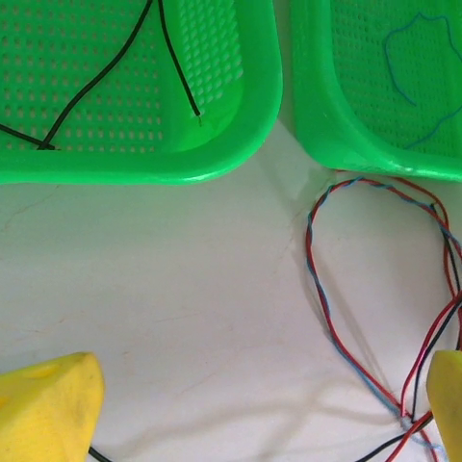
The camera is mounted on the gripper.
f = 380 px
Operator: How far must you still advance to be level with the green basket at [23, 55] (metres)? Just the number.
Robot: 0.197
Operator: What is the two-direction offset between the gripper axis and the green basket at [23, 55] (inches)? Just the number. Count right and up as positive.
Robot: [-6.1, 2.7]
